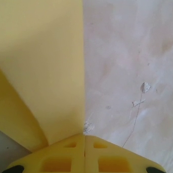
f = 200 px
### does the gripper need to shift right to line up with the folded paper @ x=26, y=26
no

